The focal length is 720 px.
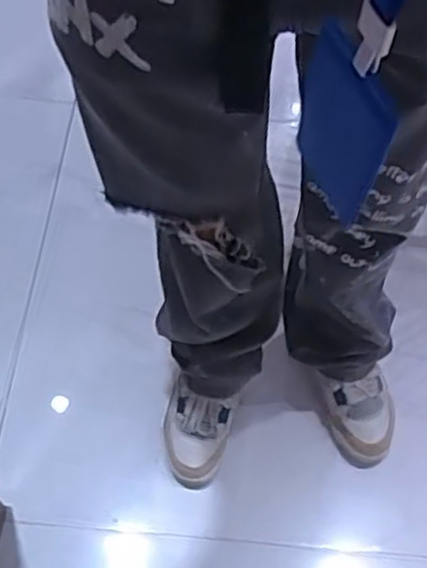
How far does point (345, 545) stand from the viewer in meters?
1.041

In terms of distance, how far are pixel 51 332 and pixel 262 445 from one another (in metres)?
0.392

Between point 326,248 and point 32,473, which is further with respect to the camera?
point 32,473

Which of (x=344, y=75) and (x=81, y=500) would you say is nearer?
(x=344, y=75)

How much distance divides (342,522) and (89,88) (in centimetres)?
74.1

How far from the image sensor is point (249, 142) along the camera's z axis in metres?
0.695

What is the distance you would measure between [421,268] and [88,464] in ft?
2.092

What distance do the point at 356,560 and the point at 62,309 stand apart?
62.1 centimetres

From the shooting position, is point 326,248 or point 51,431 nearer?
point 326,248

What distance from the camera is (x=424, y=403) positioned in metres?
1.123

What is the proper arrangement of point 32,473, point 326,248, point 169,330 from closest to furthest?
point 326,248, point 169,330, point 32,473

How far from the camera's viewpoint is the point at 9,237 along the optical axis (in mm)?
1235

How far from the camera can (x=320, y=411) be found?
109.4 centimetres

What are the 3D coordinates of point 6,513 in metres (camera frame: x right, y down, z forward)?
(-0.300, 0.334, 1.025)

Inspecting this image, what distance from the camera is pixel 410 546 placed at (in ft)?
3.372

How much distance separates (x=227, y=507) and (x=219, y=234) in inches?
19.11

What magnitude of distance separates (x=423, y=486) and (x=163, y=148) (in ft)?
2.303

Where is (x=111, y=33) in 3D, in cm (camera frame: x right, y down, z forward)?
(-7.5, -18.1, 55.8)

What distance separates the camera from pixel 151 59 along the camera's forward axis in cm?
56.7

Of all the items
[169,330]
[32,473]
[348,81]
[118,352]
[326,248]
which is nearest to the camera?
[348,81]

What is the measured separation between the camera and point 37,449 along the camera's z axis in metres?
1.083

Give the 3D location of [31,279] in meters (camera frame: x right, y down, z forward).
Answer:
(-0.301, -0.003, 1.218)

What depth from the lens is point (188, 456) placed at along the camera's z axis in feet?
3.348
